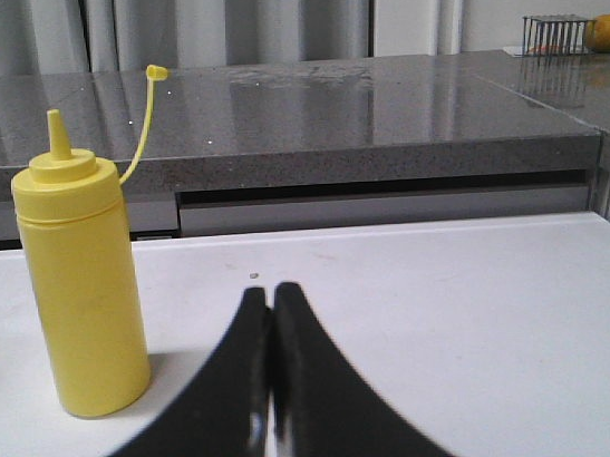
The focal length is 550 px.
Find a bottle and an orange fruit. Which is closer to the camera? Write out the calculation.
Bottle: at (69, 206), depth ≈ 31.4 cm
Orange fruit: at (604, 33), depth ≈ 101.0 cm
Compare the depths: 31.4 < 101.0
Answer: bottle
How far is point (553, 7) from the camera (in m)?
1.13
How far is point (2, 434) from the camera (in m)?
0.36
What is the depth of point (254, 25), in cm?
120.4
